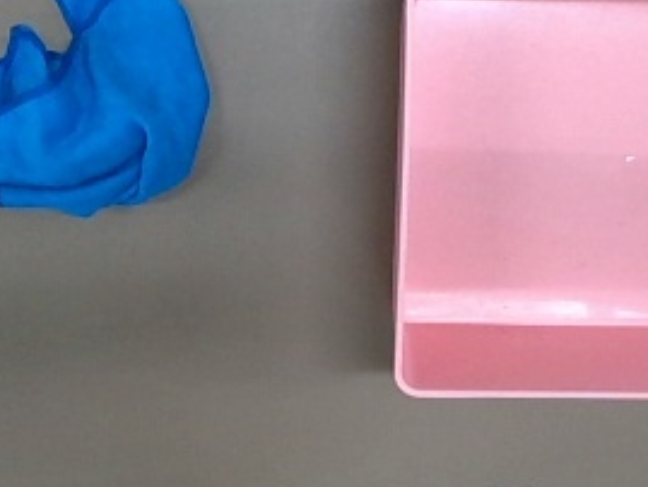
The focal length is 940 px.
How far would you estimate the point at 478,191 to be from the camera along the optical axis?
613mm

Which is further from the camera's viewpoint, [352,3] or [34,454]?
[34,454]

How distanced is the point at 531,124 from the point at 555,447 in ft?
0.737

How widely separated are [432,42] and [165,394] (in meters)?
0.296

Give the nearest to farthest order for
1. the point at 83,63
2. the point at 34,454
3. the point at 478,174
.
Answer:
the point at 83,63, the point at 478,174, the point at 34,454

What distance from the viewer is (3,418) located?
644 millimetres

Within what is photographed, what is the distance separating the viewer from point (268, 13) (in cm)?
58.5

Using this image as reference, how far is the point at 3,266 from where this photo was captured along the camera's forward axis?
2.032 feet

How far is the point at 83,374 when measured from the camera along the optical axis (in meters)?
0.639

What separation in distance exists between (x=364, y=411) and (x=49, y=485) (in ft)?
0.745

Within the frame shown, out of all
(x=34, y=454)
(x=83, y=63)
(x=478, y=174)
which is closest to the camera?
(x=83, y=63)

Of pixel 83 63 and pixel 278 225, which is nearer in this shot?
pixel 83 63

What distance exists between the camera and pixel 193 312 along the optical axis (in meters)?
0.630

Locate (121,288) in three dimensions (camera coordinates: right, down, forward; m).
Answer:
(-0.137, 0.029, 0.625)

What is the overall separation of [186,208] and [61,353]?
0.438 feet

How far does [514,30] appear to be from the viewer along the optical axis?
0.589m

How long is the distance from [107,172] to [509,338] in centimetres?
27.8

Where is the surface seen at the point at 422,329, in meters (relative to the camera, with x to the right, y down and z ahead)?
(0.064, 0.055, 0.628)

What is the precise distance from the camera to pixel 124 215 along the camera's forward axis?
614 mm

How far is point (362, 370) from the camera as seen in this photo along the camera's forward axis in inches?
25.31

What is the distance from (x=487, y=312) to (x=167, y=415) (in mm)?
229

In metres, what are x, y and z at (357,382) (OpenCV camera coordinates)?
(0.022, 0.093, 0.645)

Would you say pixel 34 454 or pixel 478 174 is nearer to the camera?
pixel 478 174
